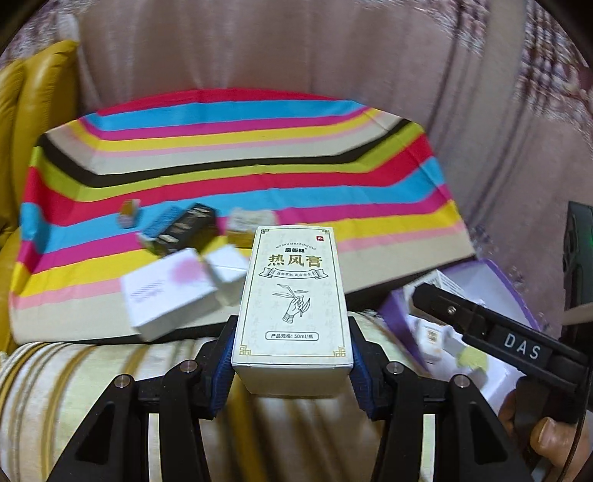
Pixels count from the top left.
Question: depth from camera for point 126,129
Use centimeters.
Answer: Around 45.6 centimeters.

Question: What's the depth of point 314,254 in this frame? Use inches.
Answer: I'd say 5.1 inches.

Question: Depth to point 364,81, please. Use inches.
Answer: I'd say 23.8 inches.

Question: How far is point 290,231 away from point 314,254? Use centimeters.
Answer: ~2.5 centimeters

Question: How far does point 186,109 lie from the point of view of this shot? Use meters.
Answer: Approximately 0.522 meters.

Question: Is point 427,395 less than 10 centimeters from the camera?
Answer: Yes

